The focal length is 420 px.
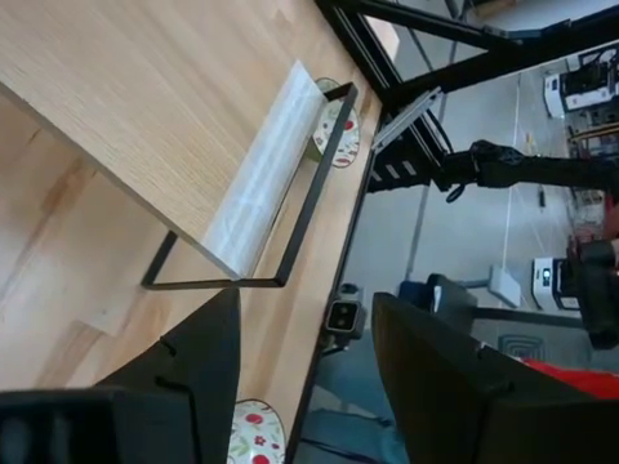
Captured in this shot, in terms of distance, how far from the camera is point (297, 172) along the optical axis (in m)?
0.379

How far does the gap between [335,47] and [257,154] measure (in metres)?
0.436

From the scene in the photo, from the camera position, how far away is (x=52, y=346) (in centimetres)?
33.1

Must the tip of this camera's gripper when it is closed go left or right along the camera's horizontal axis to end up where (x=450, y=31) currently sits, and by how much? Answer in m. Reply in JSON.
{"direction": "right", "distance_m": 0.242}

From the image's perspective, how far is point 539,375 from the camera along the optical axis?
0.225ft

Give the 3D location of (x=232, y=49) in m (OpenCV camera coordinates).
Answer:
(-0.061, -0.143, 0.324)

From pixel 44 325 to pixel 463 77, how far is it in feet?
2.666

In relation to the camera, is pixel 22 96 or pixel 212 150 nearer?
pixel 22 96

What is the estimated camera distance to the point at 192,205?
286 mm

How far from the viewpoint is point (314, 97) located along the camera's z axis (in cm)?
40.2

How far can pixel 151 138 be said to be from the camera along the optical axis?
0.864ft

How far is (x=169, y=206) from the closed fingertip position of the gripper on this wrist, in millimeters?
191

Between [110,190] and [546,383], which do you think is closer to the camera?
[546,383]

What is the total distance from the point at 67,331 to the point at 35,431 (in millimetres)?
367

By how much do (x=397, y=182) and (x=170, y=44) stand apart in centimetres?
99.5

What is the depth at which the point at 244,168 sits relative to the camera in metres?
0.326

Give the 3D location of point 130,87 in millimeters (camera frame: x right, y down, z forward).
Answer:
(-113, -92, 255)

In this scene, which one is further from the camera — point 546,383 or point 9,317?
point 9,317

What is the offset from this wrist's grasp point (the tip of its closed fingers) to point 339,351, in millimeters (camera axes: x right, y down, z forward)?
(42, 156, 512)

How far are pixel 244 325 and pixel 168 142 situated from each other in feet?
0.937

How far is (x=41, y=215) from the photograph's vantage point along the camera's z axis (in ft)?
1.096

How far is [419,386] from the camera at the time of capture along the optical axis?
81mm

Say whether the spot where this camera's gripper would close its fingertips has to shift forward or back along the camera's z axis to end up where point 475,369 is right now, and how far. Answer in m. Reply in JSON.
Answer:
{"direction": "back", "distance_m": 0.041}

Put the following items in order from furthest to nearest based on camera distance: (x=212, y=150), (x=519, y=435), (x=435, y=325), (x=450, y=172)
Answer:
1. (x=450, y=172)
2. (x=212, y=150)
3. (x=435, y=325)
4. (x=519, y=435)

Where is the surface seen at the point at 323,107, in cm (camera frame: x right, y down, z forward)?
(1.2, -12.2, 41.2)

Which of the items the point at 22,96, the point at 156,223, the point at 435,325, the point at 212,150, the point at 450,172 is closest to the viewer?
the point at 435,325

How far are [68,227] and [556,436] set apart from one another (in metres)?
0.386
